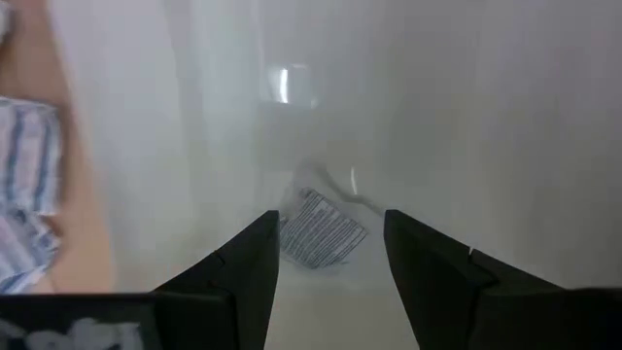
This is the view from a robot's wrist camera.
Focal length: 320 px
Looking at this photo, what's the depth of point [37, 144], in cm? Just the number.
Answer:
15.3
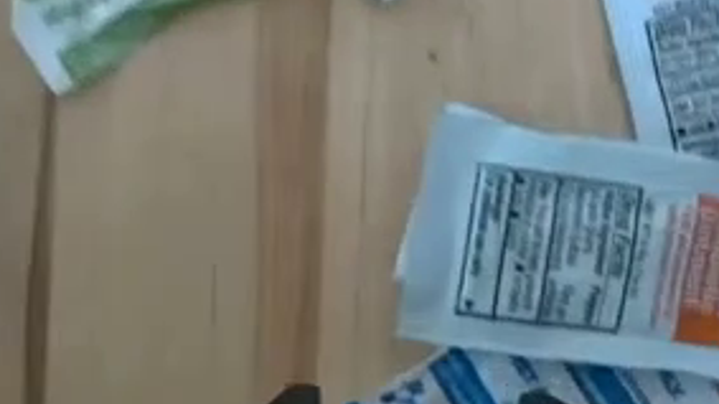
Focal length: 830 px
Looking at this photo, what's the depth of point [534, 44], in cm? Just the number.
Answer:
13.2
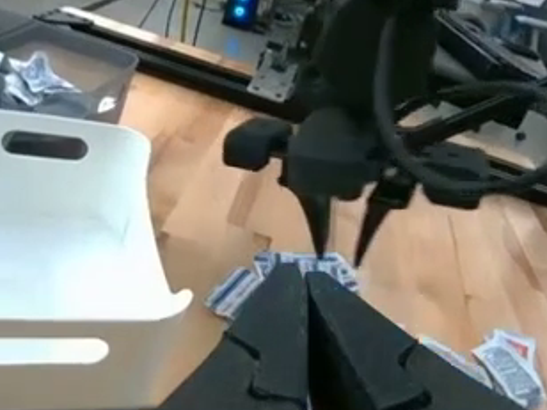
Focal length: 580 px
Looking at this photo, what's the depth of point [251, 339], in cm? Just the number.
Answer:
7.6
